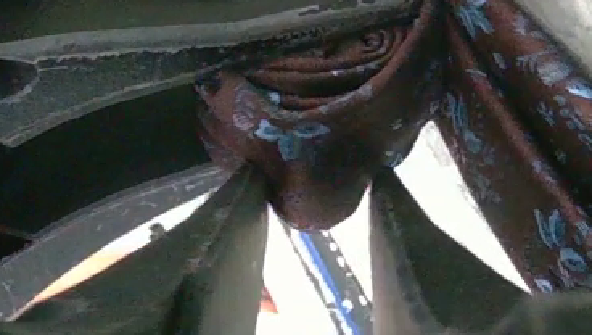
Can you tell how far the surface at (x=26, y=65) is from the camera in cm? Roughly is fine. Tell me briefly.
Around 11 cm.
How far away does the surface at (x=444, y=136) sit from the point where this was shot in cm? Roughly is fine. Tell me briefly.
Estimated at 15 cm.
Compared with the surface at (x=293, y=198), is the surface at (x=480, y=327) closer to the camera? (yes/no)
yes
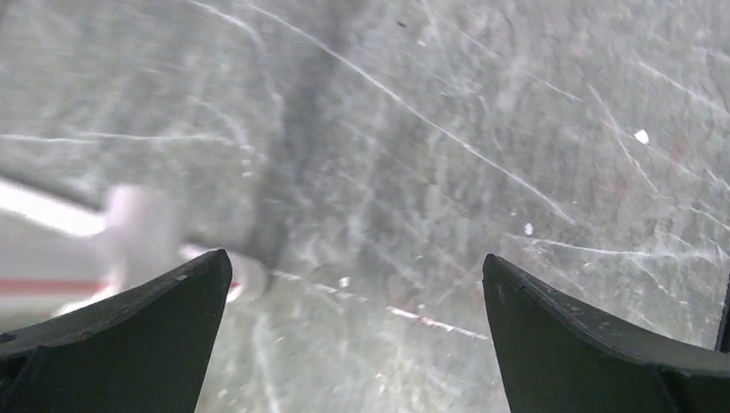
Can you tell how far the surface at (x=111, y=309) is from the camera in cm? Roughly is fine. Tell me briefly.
Around 9 cm.
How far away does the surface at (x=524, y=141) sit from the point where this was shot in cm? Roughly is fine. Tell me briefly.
Estimated at 33 cm.
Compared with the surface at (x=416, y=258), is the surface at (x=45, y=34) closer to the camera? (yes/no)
no
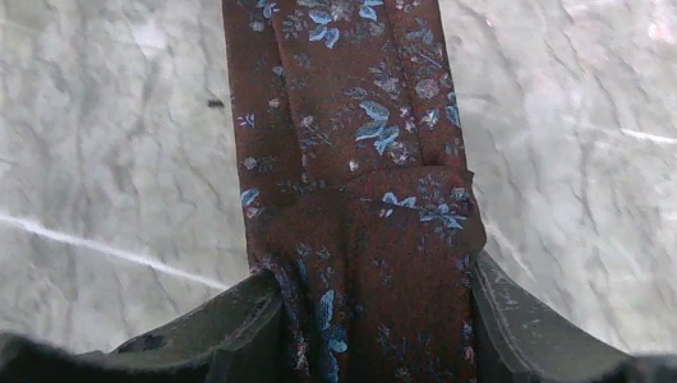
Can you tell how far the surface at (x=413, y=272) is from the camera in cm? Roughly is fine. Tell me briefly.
Around 11 cm.
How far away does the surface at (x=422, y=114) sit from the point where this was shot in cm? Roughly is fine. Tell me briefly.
Estimated at 16 cm.
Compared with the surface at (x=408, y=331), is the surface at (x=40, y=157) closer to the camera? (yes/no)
no
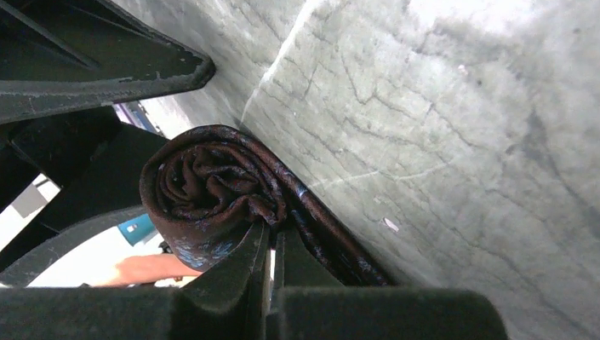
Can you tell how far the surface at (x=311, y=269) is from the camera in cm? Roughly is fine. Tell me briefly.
Around 9 cm.
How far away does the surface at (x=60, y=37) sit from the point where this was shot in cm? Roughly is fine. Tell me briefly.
Estimated at 12 cm.
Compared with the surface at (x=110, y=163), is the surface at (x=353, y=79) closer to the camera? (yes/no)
yes
